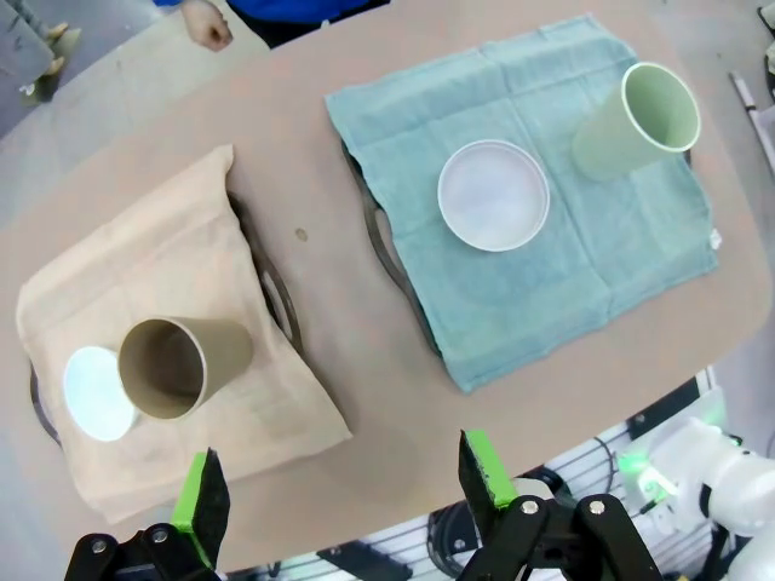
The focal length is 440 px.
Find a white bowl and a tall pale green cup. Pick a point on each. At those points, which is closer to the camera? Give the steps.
White bowl: at (493, 188), depth ≈ 45.1 cm
Tall pale green cup: at (647, 121), depth ≈ 37.6 cm
Compare the depths: 37.6 < 45.1
Closer: tall pale green cup
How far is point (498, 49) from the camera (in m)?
0.47
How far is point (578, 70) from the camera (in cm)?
45.2
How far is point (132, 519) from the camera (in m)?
0.50
